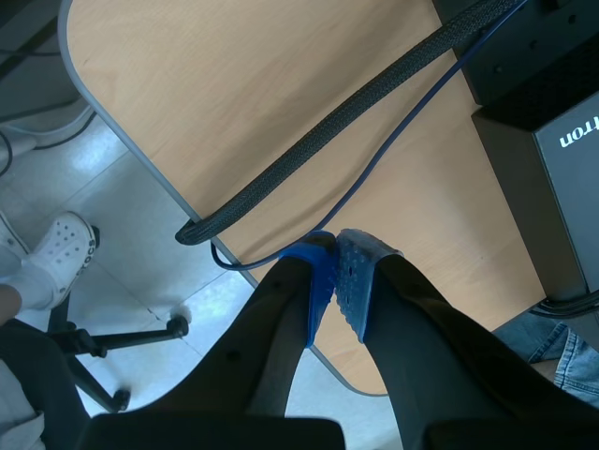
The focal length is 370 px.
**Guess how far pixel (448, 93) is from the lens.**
Maybe 0.284 m.

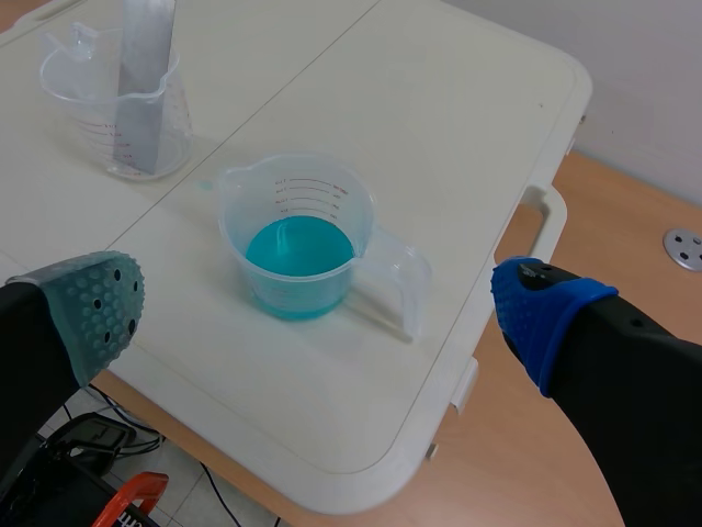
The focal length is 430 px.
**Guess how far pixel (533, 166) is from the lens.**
Maybe 0.428 m.

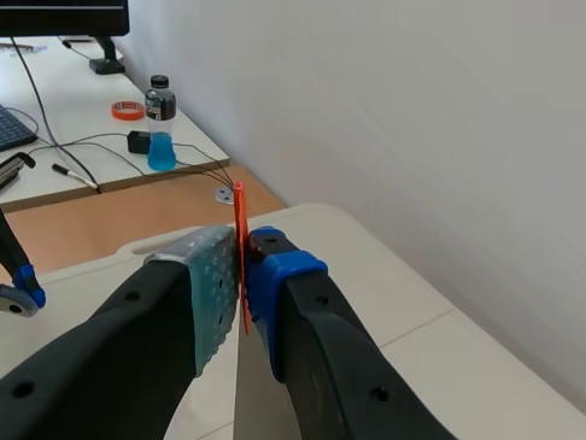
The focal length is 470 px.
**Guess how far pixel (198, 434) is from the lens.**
Maybe 0.422 m.

